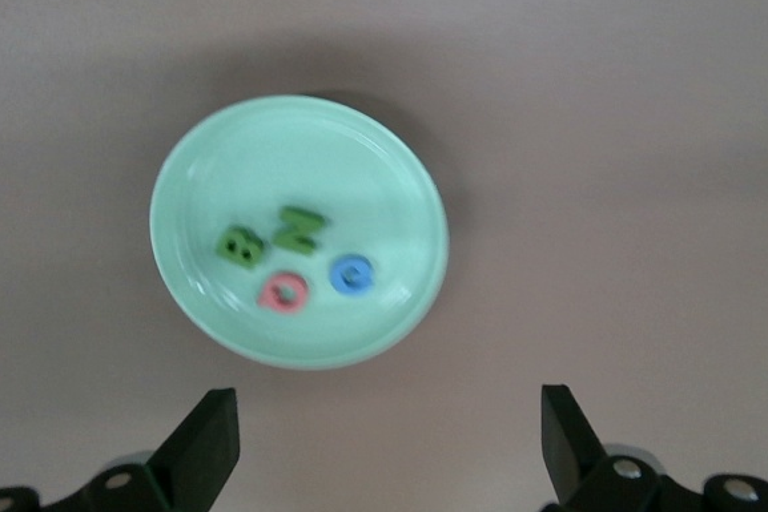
Side to side, the width of the mint green plate is about 197 millimeters.
The depth of the mint green plate is 348 millimeters.
